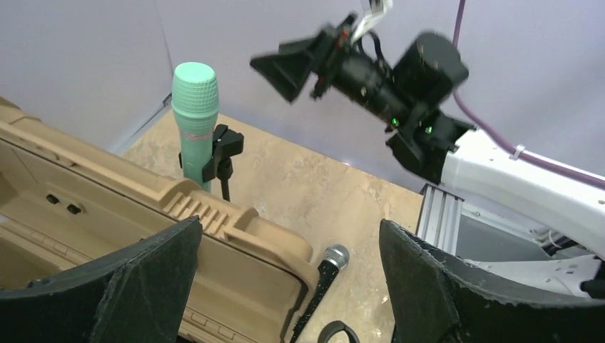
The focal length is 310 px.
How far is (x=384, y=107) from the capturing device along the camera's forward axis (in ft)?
1.183

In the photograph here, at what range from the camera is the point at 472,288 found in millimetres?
71

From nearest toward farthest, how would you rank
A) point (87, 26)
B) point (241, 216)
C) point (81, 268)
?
point (81, 268)
point (241, 216)
point (87, 26)

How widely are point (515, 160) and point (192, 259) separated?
31.7cm

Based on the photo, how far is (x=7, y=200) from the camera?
1.369 ft

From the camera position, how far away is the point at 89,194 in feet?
1.032

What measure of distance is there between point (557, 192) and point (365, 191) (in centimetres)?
48.1

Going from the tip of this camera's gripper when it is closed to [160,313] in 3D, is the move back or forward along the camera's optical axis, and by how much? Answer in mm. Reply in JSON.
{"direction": "back", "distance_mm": 44}

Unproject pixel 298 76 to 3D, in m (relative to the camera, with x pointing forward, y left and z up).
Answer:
(0.364, 0.010, 0.116)

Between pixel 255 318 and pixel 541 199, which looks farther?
pixel 255 318

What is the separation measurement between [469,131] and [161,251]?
33.7 cm

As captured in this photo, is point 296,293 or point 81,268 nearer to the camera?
point 81,268

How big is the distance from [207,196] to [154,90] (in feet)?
2.258

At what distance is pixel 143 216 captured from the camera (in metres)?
0.303

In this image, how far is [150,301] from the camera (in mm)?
97

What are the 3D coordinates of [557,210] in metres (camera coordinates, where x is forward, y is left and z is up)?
(0.289, -0.239, -0.034)

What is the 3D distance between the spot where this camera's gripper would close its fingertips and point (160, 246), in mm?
62

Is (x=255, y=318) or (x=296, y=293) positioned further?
(x=255, y=318)

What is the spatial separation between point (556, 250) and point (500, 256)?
13.7 cm

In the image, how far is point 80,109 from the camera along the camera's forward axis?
2.006ft

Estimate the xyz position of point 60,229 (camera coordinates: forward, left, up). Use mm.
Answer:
(416, 339, -76)

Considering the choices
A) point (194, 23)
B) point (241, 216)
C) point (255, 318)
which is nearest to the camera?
point (241, 216)

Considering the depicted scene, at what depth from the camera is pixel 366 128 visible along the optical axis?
0.739 metres

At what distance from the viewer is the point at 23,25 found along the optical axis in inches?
18.35

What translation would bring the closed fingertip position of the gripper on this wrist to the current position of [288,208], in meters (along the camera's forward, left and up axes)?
(0.554, 0.035, -0.053)

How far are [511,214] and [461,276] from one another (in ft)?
2.699

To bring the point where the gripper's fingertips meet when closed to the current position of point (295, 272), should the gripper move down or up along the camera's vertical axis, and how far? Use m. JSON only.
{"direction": "down", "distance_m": 0.041}
